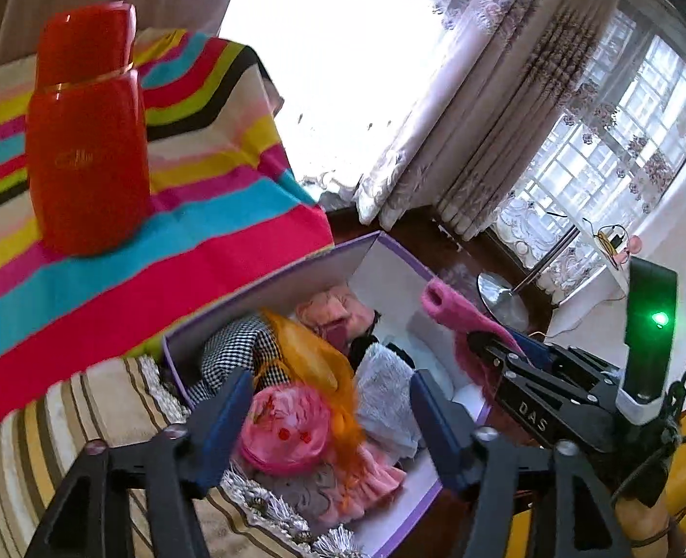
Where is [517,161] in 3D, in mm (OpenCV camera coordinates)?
(915, -620, 1283)

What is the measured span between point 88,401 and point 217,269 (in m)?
0.178

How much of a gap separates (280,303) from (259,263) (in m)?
0.050

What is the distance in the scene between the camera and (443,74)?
32.38 inches

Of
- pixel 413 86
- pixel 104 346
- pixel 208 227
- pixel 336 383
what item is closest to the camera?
pixel 104 346

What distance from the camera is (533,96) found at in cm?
105.9

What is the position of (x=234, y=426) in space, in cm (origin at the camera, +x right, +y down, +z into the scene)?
(-3.6, 4.9, 8.7)

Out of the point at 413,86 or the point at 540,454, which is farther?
the point at 413,86

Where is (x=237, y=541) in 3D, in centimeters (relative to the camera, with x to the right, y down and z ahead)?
(-5.1, 13.1, 9.9)

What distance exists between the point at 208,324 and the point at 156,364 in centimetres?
6.1

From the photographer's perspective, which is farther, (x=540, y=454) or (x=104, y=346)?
(x=104, y=346)

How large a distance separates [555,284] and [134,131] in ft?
6.856

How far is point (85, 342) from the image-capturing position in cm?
17.3

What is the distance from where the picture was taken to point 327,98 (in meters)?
0.892

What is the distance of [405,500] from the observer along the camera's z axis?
206 millimetres

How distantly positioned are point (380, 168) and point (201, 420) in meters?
1.235

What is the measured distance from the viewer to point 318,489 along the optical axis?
20.4 centimetres

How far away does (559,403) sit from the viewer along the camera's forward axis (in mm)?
110

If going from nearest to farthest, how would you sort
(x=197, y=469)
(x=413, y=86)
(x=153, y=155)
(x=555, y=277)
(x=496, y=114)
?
(x=197, y=469)
(x=153, y=155)
(x=413, y=86)
(x=496, y=114)
(x=555, y=277)

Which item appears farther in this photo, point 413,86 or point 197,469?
point 413,86

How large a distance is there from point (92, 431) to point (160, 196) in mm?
283

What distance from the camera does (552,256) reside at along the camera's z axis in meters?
1.257

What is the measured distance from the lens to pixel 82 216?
18.1 centimetres
